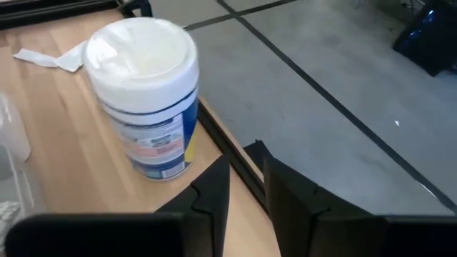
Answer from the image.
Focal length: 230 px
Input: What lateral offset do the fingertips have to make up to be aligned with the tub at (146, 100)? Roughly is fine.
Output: With respect to the gripper tips, the lateral displacement of the tub at (146, 100) is 8 centimeters left.
